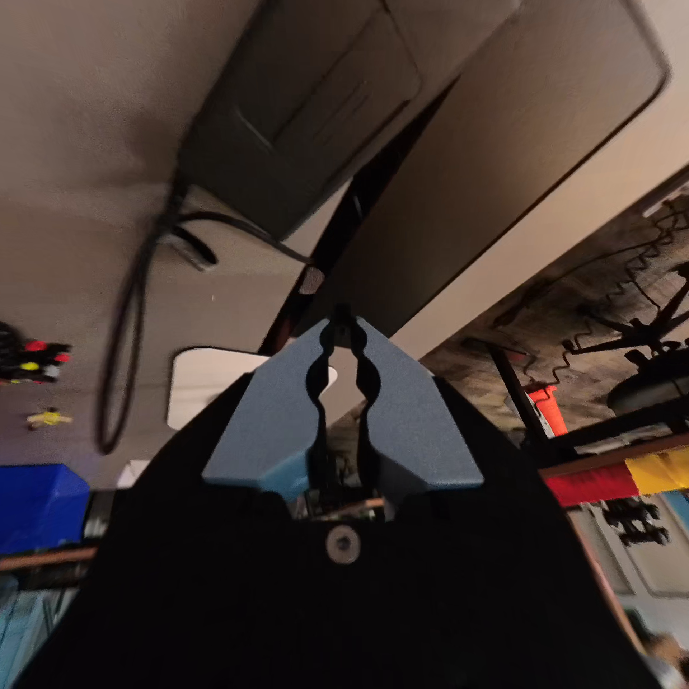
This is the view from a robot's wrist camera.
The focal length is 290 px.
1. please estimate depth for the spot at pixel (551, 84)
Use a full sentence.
The distance from the camera to the spot at pixel (551, 84) is 132 millimeters.
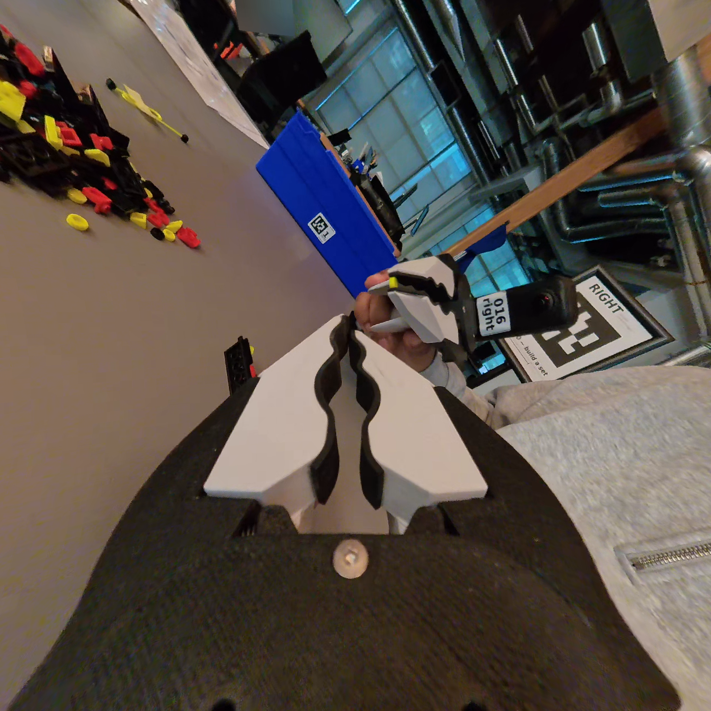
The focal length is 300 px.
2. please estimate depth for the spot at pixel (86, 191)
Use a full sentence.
The distance from the camera to the spot at pixel (86, 191) is 158 millimeters.
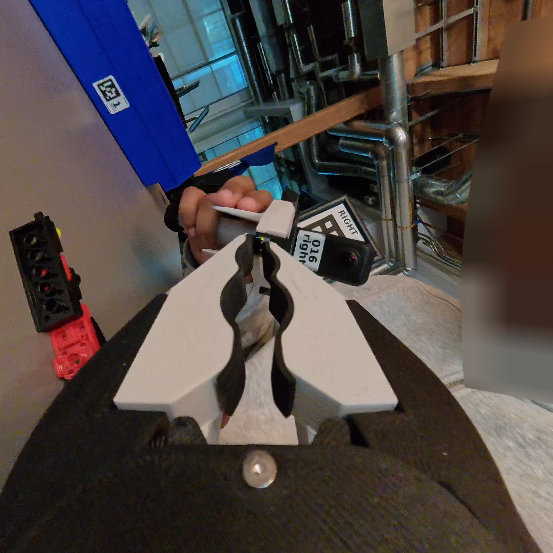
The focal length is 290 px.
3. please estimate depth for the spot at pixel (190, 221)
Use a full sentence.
The distance from the camera to the spot at pixel (190, 221) is 250 millimeters.
